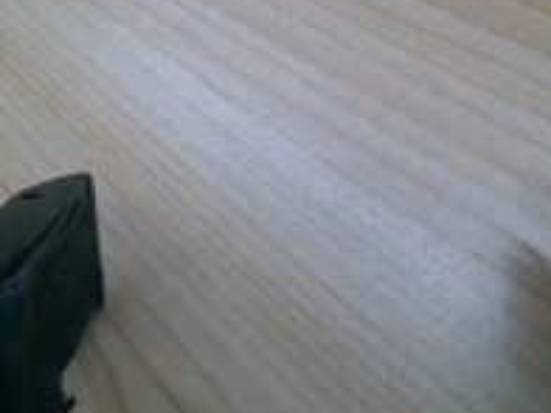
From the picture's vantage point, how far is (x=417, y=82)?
0.403 ft

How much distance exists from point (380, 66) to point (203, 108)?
1.48 inches

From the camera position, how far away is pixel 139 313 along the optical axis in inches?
4.07

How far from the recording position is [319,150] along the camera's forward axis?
0.382 feet

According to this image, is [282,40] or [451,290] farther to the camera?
[282,40]

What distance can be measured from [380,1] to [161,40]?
4.9cm

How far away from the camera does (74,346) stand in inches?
3.14

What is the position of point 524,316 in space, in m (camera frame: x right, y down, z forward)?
(0.041, 0.018, 0.103)

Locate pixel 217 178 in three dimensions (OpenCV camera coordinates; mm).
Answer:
(-11, -5, 114)

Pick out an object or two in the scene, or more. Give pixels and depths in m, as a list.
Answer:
- pale wood-grain tabletop (319,108): 0.120 m

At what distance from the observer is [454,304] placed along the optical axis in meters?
0.104

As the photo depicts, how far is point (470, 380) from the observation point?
99 millimetres

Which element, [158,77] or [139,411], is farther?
[158,77]

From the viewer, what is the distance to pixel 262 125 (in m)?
0.119

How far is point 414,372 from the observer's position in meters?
0.099

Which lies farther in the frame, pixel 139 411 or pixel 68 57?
pixel 68 57

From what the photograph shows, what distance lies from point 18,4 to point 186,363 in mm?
88
